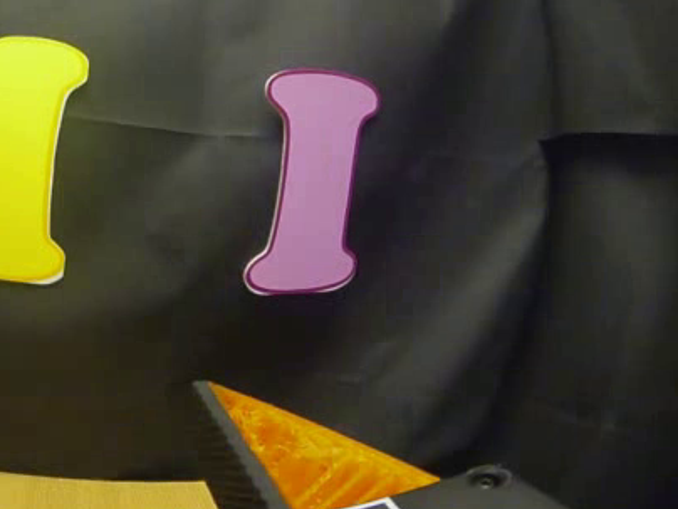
For this image, determine the depth of the point at (408, 313). Measure in m. Number only. -> 0.740
When you look at this picture and think about how far things are from the camera, which would you say is nearer, the point at (203, 155) or the point at (17, 118)? -> point at (17, 118)
If I drew a straight line from the point at (509, 187) to the point at (203, 155), how long would it be, in m? Number only. -> 0.489
Estimate the distance that separates the point at (17, 118) and the point at (437, 188). Measure in m. Number only. -> 0.540
Between the point at (396, 214) and the point at (509, 187), which is at greater depth? -> point at (509, 187)
Camera-to-point at (437, 188) range, in m? Number only. -> 0.730
What's the distance to the point at (213, 276) from the camera position, in m? Number only. -> 0.593
